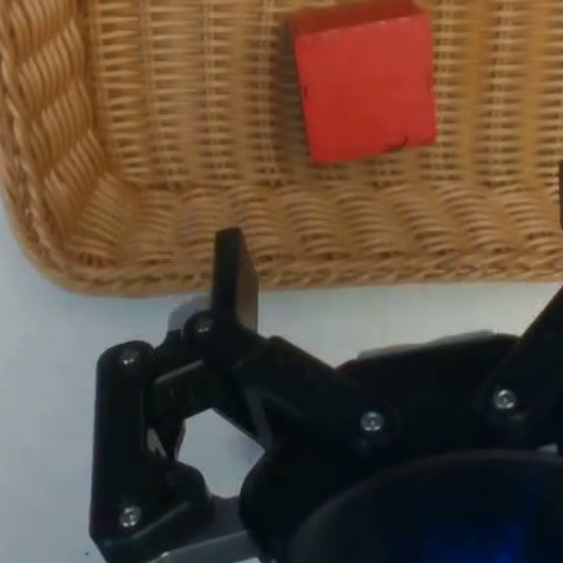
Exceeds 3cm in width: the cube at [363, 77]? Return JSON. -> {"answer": true}
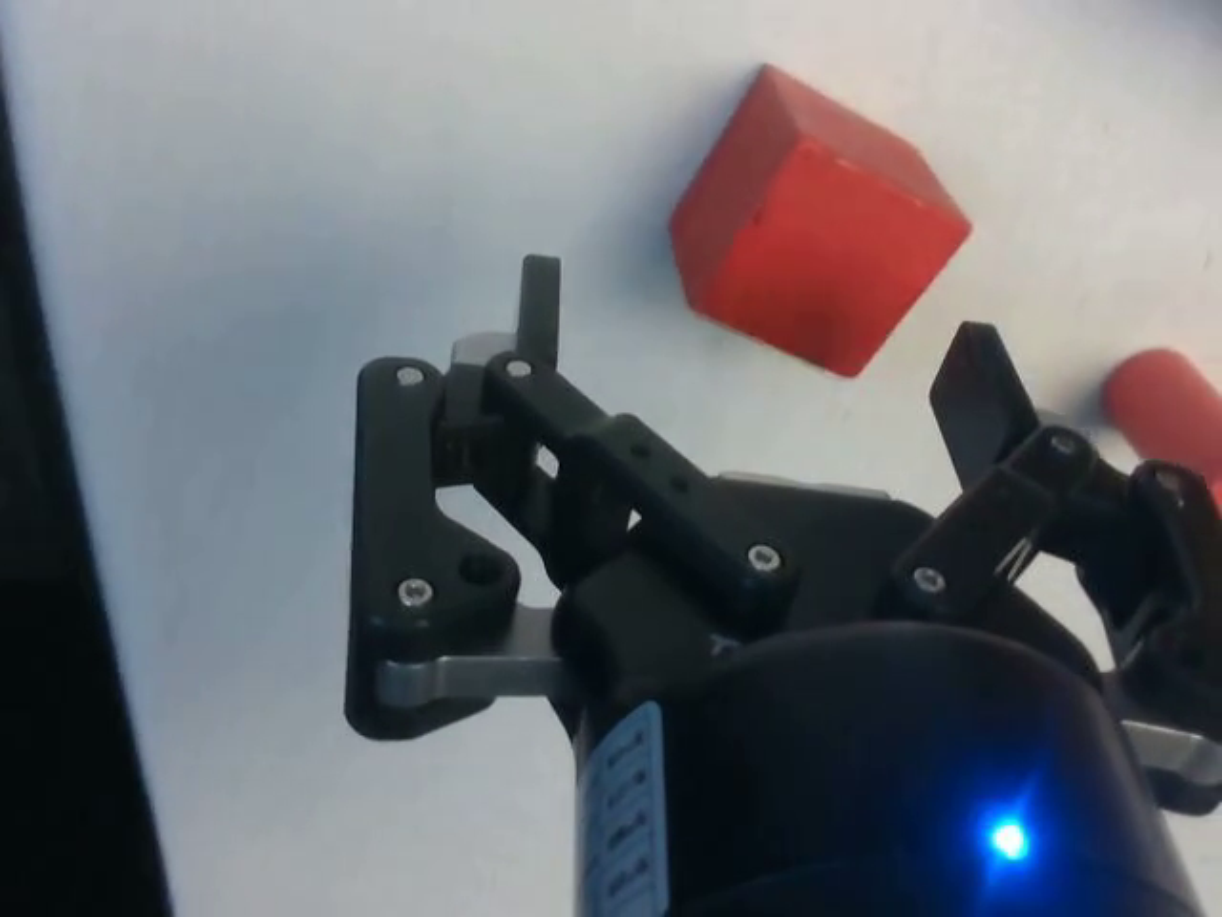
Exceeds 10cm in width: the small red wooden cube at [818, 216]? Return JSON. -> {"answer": false}
